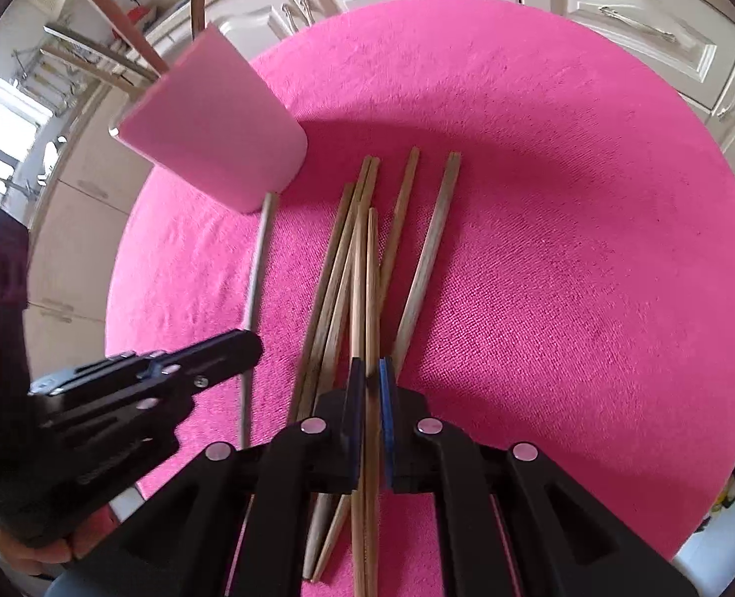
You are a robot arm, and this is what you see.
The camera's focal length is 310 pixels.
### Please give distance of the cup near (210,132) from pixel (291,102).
0.107 metres

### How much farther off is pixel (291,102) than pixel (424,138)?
0.047 metres

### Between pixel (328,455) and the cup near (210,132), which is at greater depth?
The cup near (210,132)

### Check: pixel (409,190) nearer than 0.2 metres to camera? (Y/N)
Y

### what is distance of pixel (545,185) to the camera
0.124 metres

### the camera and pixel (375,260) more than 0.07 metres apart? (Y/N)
Y

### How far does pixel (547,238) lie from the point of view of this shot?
0.120 metres

